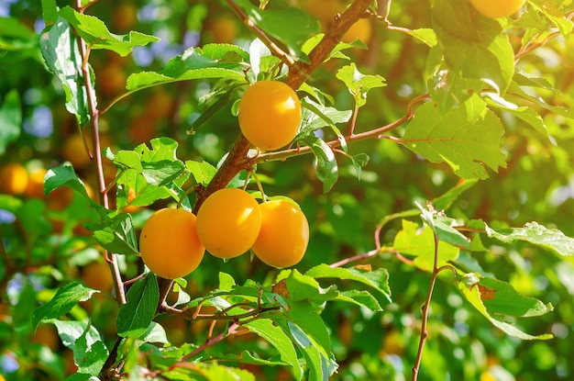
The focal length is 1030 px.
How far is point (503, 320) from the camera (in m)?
0.511
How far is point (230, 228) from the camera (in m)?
0.447
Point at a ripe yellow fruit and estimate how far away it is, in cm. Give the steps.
Position in the image: (171, 243)
Opposite edges: (166, 207), (175, 277)
Apparent size = √((175 − 166)² + (277 − 207)²) = 71 px
Actual size ≈ 3.2 cm
Distance from the camera = focal length × actual size ÷ apparent size = 1030 × 3.2 ÷ 71 = 46.4 cm
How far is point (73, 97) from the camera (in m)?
0.513
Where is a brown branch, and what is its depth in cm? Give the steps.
Position in the image: (347, 138)
Opposite edges: (255, 162), (427, 97)
Apparent size = √((427 − 255)² + (162 − 97)²) = 184 px
Actual size ≈ 8.6 cm
Distance from the camera = focal length × actual size ÷ apparent size = 1030 × 8.6 ÷ 184 = 48.1 cm
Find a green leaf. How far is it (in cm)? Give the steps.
Position in the image: (195, 67)
Opposite edges: (127, 81), (247, 57)
Apparent size = √((247 − 127)² + (81 − 57)²) = 122 px
Actual size ≈ 5.5 cm
Distance from the camera = focal length × actual size ÷ apparent size = 1030 × 5.5 ÷ 122 = 46.4 cm
